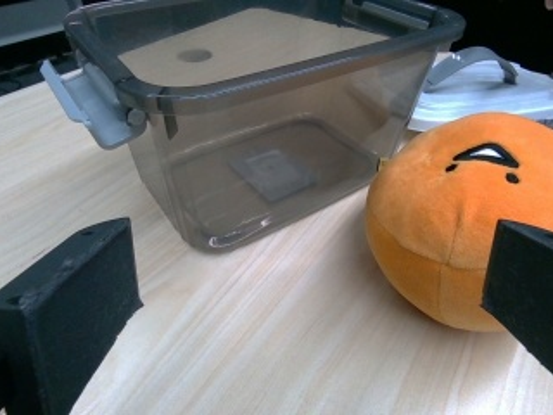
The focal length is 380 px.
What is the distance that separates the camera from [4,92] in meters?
1.72

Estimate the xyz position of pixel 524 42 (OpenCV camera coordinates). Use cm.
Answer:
(37.6, -25.0, 56.3)

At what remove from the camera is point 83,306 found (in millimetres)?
67

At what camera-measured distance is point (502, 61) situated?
1.342 feet

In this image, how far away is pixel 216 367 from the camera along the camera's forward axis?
20.1 cm

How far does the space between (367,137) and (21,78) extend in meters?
2.11

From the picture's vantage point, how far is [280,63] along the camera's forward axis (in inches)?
13.94

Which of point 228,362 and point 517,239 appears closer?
point 517,239

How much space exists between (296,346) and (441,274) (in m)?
0.09

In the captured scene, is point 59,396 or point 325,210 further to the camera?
point 325,210

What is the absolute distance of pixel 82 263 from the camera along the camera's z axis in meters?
0.07

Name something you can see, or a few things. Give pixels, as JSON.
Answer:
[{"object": "plush", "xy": [491, 211]}]

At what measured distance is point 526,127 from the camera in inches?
7.18

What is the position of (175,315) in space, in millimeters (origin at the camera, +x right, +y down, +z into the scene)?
(-61, 65, 224)

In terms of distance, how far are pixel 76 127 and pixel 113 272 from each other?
36.0 cm

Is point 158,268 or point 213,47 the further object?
point 213,47

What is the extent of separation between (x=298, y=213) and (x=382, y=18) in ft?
0.56

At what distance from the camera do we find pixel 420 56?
0.803 feet
